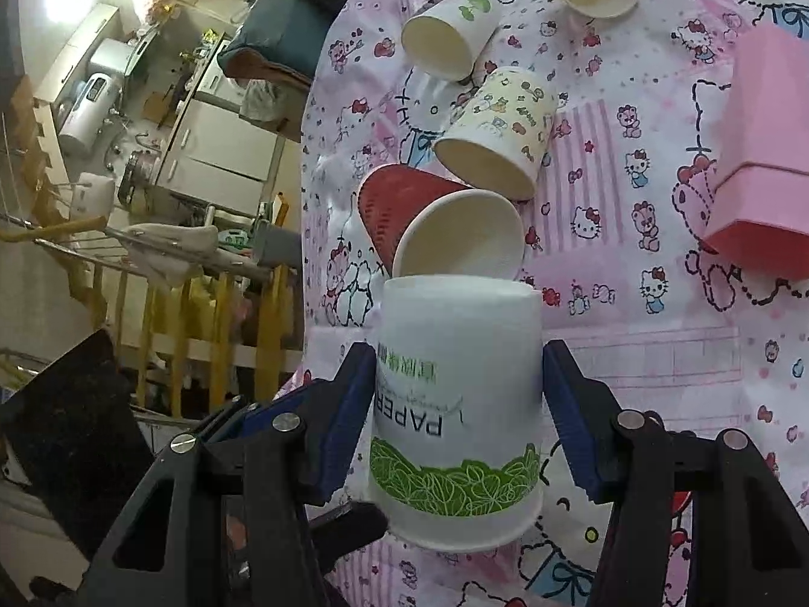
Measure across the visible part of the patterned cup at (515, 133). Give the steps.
Actual size ≈ 5.8 cm
Edge pixels: (460, 113), (548, 146)
Size in pixels = √((548 - 460)² + (146 - 113)²) = 94 px
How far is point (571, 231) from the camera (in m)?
0.220
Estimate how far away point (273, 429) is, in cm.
7.7
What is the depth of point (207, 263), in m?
1.294
